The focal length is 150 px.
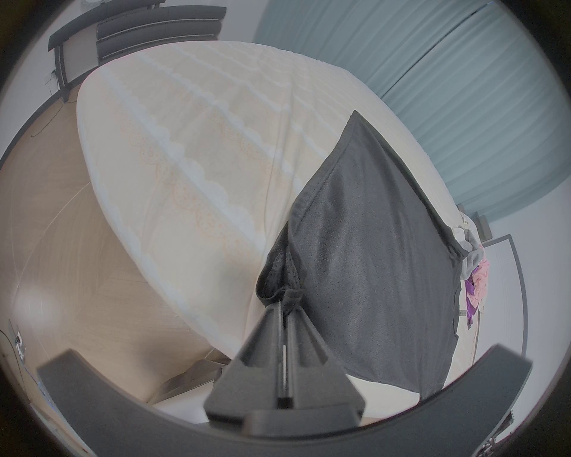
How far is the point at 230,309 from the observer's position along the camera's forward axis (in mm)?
98

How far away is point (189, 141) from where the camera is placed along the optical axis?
4.63 inches

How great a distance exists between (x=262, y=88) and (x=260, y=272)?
0.875 feet

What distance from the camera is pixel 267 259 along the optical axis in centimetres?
11.4

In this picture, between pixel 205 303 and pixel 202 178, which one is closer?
pixel 205 303

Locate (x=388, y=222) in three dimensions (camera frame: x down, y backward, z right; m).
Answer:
(-0.009, -0.197, 0.148)

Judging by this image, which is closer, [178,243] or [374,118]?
[178,243]

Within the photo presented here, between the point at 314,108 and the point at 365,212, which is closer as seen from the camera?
the point at 365,212

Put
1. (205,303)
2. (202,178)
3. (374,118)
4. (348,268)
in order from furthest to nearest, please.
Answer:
(374,118)
(348,268)
(202,178)
(205,303)

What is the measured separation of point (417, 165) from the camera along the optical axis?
457mm

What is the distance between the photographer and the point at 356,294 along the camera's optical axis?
13.8cm

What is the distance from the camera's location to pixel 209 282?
0.098m

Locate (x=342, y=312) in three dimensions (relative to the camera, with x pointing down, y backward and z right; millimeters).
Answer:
(78, -128, 53)

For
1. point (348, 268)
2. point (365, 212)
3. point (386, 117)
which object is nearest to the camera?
point (348, 268)

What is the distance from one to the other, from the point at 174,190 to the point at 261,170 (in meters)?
0.078

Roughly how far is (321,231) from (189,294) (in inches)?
4.77

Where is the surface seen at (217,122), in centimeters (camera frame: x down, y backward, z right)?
(-11.1, -13.6, -7.0)

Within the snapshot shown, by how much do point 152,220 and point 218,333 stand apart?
9.7 cm

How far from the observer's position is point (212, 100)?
0.143m

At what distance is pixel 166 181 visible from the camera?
102 millimetres

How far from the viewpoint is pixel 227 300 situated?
3.90 inches

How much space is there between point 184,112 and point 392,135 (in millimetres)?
614

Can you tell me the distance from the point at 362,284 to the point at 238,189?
149mm
